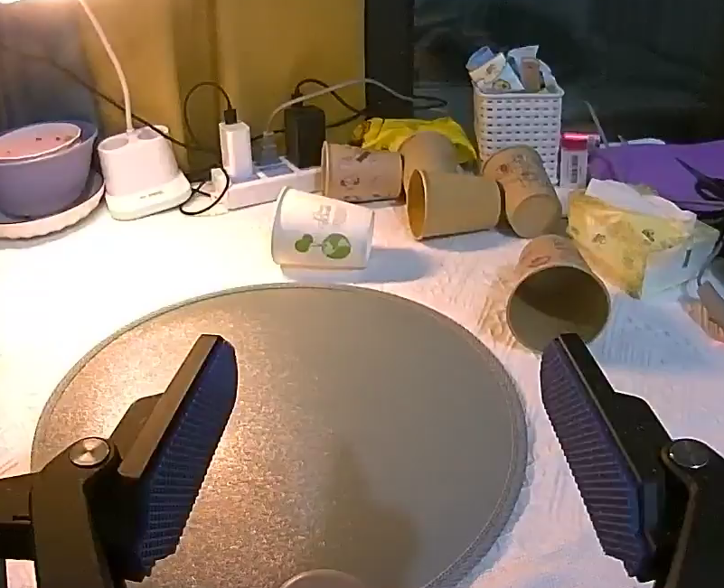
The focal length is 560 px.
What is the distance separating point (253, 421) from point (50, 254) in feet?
1.110

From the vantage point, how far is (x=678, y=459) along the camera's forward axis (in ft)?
0.246

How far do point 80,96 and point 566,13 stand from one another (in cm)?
72.0

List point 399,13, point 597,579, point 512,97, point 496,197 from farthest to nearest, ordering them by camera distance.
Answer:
1. point 399,13
2. point 512,97
3. point 496,197
4. point 597,579

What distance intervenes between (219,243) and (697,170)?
1.801 feet

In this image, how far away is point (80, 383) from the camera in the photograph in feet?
1.220

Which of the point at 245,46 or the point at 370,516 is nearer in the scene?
the point at 370,516

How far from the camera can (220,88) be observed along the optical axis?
1.969 ft

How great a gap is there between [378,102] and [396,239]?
0.238m

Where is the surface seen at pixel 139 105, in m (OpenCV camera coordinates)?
(-0.274, -0.219, 0.610)

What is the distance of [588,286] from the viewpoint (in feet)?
1.257

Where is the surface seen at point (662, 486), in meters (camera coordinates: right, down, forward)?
(0.044, 0.031, 0.072)

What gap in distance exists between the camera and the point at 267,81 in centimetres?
63.1

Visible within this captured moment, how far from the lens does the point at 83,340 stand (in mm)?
416

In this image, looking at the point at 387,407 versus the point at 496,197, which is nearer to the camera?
the point at 387,407

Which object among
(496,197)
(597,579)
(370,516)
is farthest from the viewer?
(496,197)

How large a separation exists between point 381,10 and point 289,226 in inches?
13.90

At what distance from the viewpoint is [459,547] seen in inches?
10.49

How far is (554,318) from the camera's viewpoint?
42.1 cm

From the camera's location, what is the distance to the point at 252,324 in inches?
17.25

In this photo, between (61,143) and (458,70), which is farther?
(458,70)

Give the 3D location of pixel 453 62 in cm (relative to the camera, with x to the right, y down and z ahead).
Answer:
(13.0, -32.8, 73.8)

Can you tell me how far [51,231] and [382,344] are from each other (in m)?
0.402
